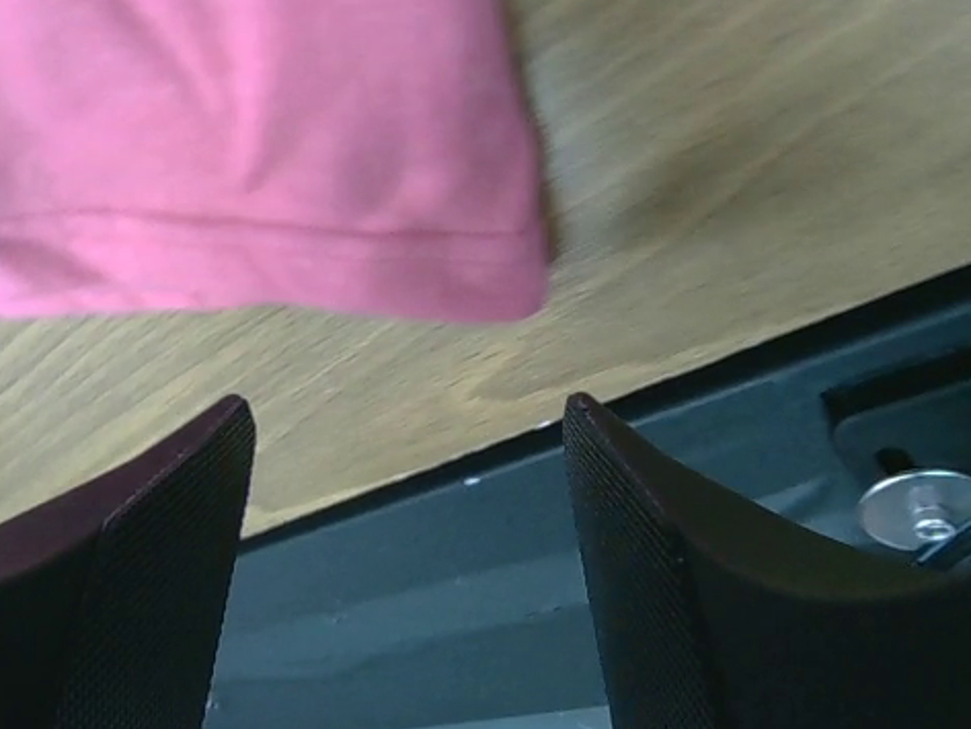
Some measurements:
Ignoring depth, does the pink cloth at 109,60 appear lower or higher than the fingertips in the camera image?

higher

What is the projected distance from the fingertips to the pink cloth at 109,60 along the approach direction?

66mm

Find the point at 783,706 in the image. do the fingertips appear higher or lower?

higher

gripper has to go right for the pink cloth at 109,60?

no

